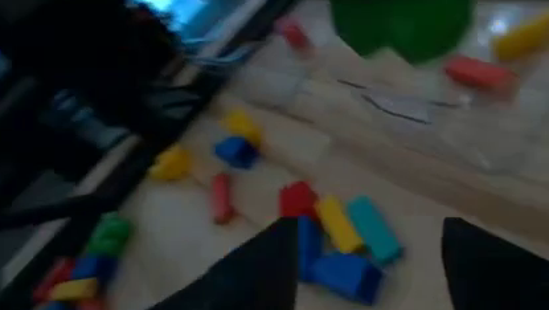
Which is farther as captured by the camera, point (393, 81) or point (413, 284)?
point (393, 81)

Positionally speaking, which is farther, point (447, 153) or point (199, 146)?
point (199, 146)

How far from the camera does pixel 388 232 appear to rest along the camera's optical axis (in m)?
0.38

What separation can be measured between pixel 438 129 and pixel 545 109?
10.1 cm

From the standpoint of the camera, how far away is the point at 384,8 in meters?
0.12

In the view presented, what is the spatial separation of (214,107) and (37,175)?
0.51 meters

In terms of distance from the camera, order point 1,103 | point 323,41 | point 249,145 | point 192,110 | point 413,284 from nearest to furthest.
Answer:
point 413,284 → point 249,145 → point 323,41 → point 192,110 → point 1,103

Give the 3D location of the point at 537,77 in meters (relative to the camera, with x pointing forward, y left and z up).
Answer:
(0.386, -0.255, 0.076)

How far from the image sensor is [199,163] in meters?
0.66

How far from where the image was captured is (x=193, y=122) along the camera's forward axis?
0.75 metres

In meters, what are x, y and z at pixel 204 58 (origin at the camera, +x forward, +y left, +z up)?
(0.836, 0.129, 0.181)

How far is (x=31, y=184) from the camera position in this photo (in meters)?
1.00

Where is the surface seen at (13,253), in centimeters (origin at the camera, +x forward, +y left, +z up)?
(83.5, 46.5, -17.8)

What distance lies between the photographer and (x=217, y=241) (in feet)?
1.74

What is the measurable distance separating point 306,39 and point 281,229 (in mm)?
625

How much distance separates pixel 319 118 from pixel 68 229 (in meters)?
0.46

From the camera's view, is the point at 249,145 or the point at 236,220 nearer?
the point at 236,220

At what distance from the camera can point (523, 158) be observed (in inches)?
13.74

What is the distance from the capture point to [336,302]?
0.38m

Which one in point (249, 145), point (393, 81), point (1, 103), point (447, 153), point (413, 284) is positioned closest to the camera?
point (413, 284)

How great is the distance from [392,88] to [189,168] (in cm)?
32.7

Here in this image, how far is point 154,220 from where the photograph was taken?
2.107 ft

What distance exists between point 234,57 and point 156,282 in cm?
41.3
